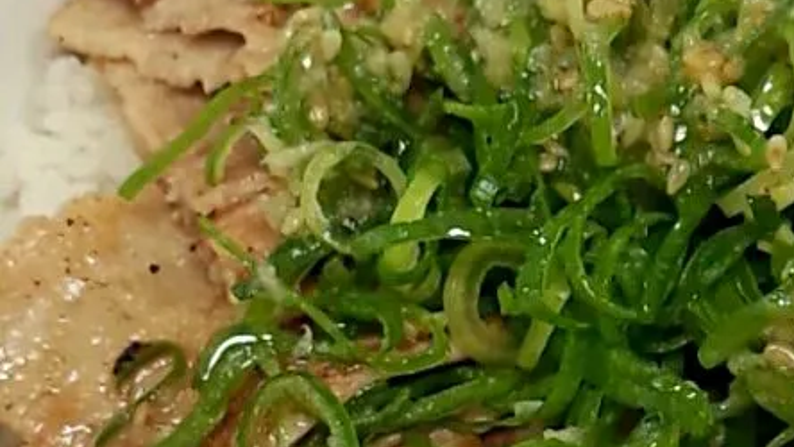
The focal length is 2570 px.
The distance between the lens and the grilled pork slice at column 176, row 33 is 12.7 inches.
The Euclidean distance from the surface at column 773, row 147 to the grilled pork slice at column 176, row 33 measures 3.1 inches.
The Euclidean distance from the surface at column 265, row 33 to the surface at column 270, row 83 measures 0.4 inches.
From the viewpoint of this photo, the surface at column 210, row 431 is 11.6 inches away.
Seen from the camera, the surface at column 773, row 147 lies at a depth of 11.6 inches.
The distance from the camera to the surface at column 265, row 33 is 12.5 inches.
